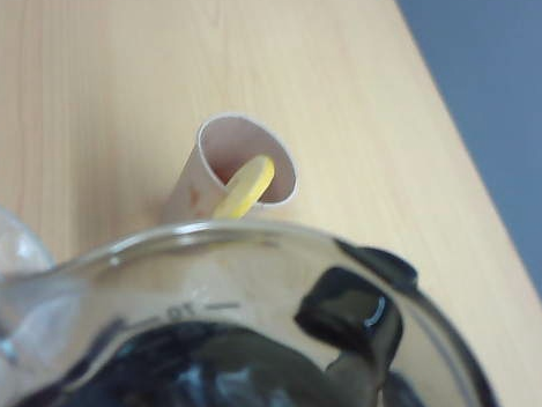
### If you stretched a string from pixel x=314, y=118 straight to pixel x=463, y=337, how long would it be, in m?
It comes to 0.274 meters.

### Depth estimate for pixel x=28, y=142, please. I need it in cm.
The depth is 38.3 centimeters.

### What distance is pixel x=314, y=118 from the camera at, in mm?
Around 577 millimeters.

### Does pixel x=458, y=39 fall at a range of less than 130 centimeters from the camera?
no

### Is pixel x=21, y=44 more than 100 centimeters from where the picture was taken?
no

